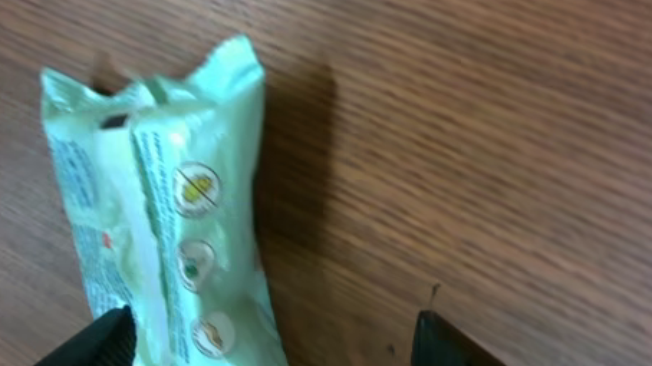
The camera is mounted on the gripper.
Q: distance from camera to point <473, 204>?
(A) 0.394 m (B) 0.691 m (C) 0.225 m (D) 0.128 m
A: D
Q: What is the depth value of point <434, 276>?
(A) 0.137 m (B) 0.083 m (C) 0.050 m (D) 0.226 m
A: A
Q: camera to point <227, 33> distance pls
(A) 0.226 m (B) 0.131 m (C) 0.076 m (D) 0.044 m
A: B
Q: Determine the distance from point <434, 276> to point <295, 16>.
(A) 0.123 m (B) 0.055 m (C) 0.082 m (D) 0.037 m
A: C
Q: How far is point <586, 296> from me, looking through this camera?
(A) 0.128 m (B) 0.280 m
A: A
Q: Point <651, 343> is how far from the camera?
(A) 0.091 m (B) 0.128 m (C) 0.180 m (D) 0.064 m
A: B
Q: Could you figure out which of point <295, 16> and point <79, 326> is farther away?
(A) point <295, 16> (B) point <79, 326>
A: B
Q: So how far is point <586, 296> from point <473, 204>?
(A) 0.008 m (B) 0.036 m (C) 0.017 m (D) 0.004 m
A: B
